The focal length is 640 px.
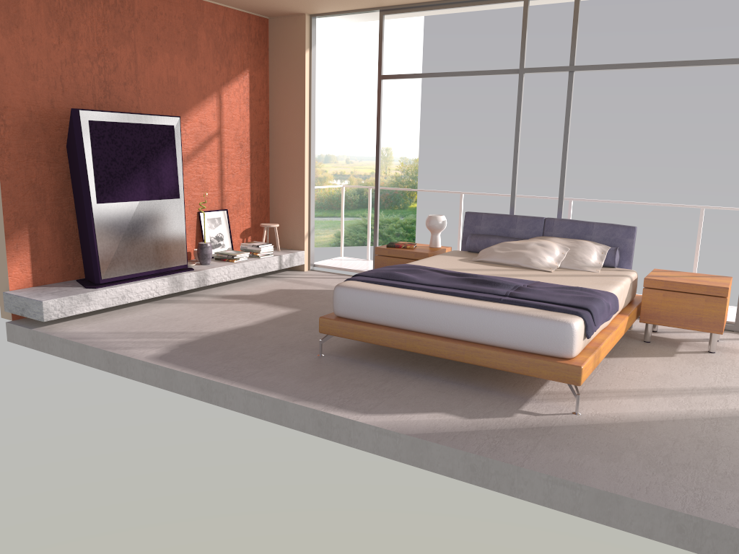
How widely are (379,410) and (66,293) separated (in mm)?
3246

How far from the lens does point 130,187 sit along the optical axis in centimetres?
604

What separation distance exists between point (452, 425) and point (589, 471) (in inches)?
32.0

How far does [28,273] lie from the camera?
18.9 feet

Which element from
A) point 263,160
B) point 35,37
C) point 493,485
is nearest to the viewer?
point 493,485

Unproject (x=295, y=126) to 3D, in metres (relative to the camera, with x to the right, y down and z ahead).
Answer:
(-0.93, -1.89, 8.03)

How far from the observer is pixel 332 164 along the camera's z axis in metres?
25.4

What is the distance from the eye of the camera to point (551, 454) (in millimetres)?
3386

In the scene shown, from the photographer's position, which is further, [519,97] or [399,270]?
[519,97]

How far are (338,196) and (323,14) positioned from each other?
18.1 meters

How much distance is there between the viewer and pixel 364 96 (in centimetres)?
2534

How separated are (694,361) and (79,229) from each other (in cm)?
541

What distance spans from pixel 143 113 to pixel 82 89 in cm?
57

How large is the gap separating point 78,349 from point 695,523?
14.5ft

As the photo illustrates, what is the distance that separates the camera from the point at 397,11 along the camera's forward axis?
721cm

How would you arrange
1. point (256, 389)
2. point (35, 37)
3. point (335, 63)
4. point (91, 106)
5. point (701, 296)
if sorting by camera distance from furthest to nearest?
1. point (335, 63)
2. point (91, 106)
3. point (35, 37)
4. point (701, 296)
5. point (256, 389)

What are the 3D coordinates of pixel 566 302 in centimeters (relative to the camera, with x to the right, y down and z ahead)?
(131, 17, 426)

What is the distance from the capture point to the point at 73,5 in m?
5.80

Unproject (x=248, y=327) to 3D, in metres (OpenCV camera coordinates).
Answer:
(-1.07, 0.44, 5.66)

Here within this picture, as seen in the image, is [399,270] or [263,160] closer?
[399,270]

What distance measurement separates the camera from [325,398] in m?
4.07

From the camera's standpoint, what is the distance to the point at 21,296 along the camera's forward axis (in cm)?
544

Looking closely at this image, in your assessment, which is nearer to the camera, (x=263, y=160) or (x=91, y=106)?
(x=91, y=106)
